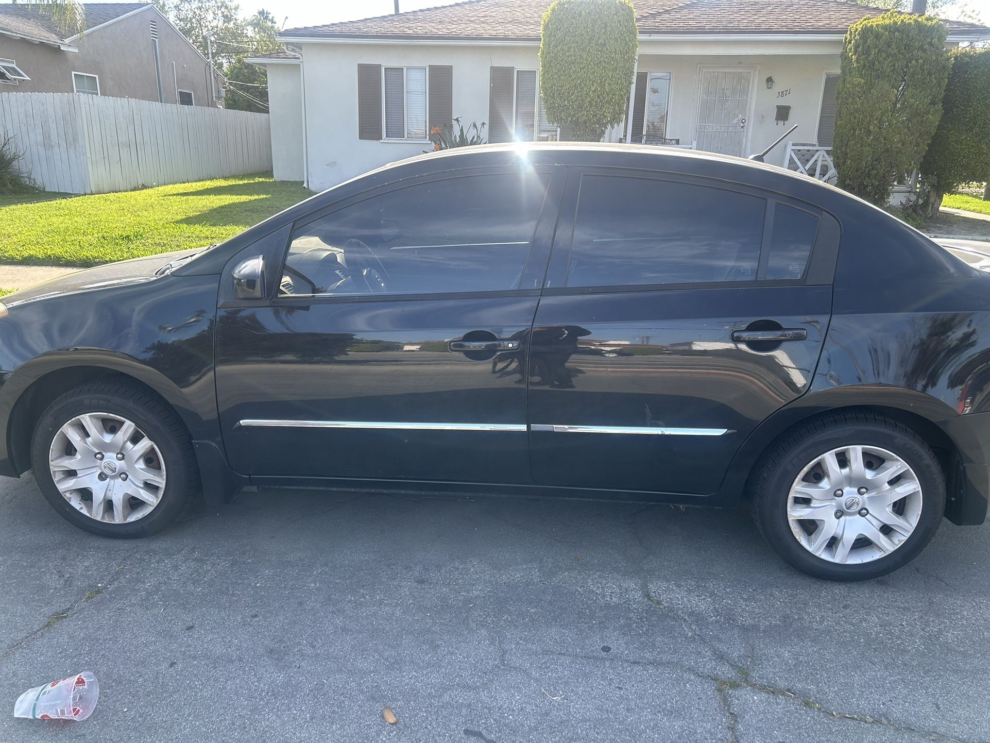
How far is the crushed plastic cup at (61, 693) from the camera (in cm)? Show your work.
Edges: (13, 715), (98, 688)
Actual size ≈ 29.7 cm
Size in the image = sqrt((98 - 13)^2 + (715 - 688)^2) = 89 px
Focal length ≈ 770 px
Depth = focal length * actual size / size in the image = 770 * 29.7 / 89 = 257.0 cm
